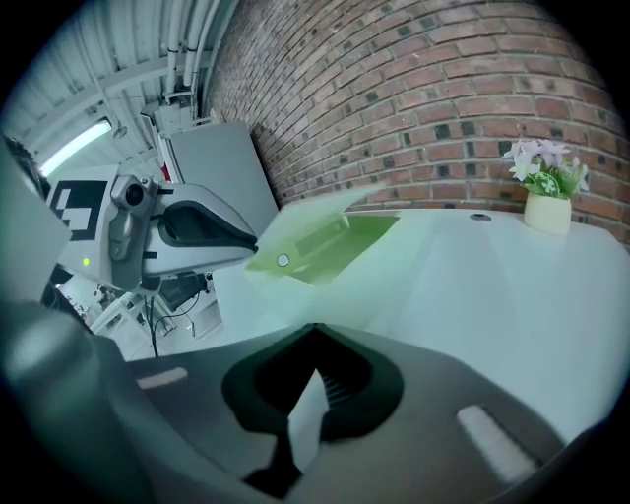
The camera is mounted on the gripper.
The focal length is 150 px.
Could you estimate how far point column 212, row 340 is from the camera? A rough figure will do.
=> 114 centimetres
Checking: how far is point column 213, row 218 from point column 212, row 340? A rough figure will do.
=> 162 centimetres
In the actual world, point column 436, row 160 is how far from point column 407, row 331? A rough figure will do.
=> 50 centimetres
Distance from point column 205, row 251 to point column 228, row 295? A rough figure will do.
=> 28 centimetres
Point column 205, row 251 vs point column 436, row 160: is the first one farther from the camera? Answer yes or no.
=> No
